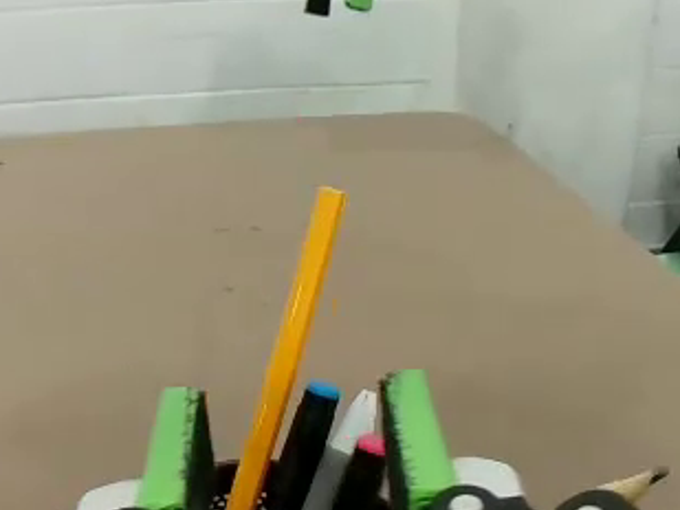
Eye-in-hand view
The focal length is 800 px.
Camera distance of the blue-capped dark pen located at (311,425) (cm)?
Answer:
~19.9 centimeters
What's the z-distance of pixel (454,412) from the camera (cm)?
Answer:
~37.1 centimeters
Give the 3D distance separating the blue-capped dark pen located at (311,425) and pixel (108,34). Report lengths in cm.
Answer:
~149.9 centimeters
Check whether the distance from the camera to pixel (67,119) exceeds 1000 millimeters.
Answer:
Yes
